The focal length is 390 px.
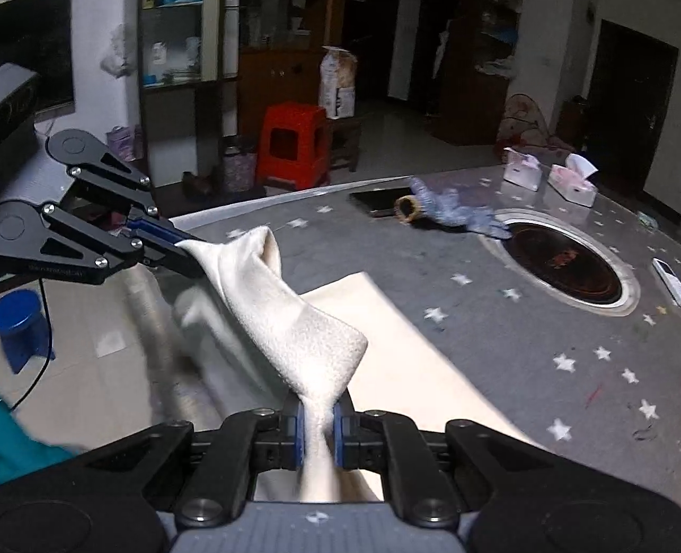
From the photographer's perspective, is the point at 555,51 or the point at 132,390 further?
the point at 555,51

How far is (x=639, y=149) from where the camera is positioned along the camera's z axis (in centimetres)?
345.9

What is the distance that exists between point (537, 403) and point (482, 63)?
4087mm

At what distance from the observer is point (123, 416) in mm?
955

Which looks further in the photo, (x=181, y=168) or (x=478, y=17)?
(x=478, y=17)

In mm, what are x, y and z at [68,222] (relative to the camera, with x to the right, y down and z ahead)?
(-156, -34, 187)

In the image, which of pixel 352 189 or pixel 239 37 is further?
pixel 239 37

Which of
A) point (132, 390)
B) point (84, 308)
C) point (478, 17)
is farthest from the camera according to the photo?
point (478, 17)

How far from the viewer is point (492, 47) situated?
3383 millimetres

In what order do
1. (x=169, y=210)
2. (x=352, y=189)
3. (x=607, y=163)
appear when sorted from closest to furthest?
(x=352, y=189) → (x=169, y=210) → (x=607, y=163)

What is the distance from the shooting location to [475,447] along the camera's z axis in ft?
0.245

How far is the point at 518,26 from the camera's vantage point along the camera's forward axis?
3.370 meters

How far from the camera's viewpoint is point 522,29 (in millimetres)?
3358

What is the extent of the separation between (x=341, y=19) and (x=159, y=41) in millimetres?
1415

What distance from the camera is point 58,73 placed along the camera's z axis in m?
1.349

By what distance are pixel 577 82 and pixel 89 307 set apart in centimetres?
505.1

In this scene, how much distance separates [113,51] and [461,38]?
321.7 centimetres

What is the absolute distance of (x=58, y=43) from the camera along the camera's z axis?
4.139ft

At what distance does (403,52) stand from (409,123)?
1.152 meters

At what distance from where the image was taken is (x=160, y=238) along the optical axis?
0.229 metres

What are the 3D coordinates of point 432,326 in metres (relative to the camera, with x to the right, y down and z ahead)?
(0.096, 0.050, 0.398)

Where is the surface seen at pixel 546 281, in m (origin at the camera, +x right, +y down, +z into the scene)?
(0.296, 0.004, 0.510)

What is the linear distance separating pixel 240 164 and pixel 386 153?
1539 mm
